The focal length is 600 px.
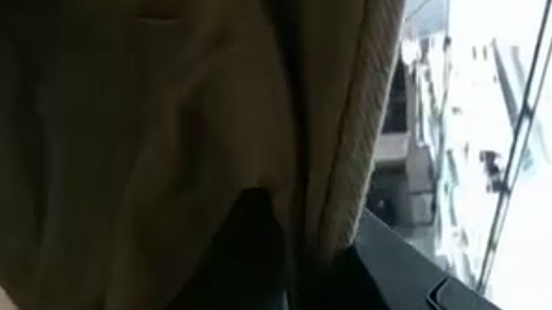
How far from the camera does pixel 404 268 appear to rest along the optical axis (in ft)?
0.255

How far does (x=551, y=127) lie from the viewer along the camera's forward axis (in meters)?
4.207

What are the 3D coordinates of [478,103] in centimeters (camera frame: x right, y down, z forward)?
(154.3, -39.9, 456.1)

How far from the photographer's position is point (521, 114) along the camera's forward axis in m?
4.393

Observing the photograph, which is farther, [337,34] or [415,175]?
[415,175]

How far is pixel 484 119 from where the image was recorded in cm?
456.7

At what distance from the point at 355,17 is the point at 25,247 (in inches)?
4.56

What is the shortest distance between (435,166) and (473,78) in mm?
723

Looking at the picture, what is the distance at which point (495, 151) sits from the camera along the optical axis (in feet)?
15.020

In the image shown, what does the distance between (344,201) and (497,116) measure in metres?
4.767

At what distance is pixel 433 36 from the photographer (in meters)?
4.551

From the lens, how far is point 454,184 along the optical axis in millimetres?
4650

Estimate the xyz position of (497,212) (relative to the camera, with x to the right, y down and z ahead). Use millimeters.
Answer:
(1715, 442, 4683)

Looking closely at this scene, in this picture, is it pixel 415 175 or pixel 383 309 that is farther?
pixel 415 175

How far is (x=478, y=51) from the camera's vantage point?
450.6 cm

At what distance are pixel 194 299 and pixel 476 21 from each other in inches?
187.91

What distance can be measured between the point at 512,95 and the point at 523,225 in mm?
979

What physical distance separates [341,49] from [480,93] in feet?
15.565

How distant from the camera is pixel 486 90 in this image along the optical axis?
453.7 centimetres

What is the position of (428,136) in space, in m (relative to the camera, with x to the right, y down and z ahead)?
(1.178, -0.148, 4.647)
